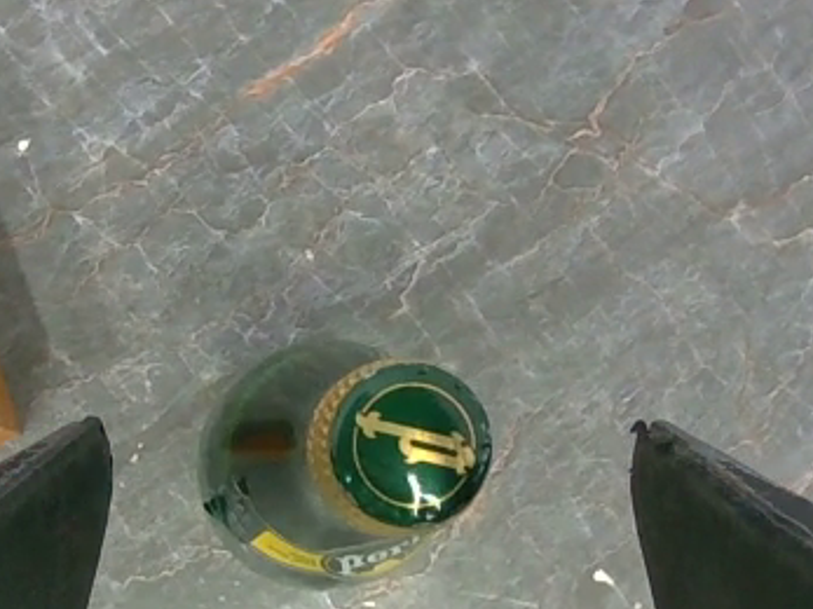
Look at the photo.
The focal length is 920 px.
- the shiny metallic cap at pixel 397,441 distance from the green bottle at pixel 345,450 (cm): 0.8
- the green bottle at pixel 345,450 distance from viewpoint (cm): 13.4
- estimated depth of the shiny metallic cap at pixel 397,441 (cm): 13.5
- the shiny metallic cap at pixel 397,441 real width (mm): 27
